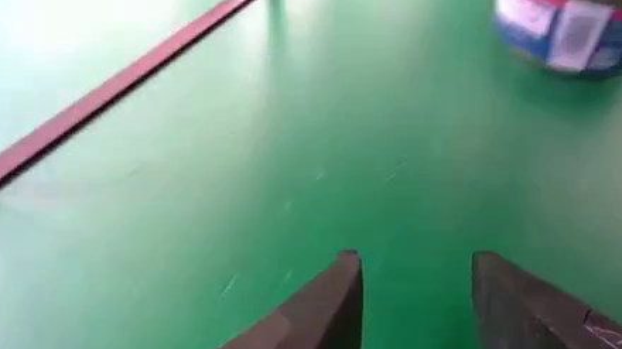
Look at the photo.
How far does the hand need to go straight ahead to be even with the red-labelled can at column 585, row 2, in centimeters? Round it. ~12 cm
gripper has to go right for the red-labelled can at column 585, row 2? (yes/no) yes
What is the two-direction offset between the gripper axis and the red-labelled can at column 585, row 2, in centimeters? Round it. right 8 cm; up 6 cm
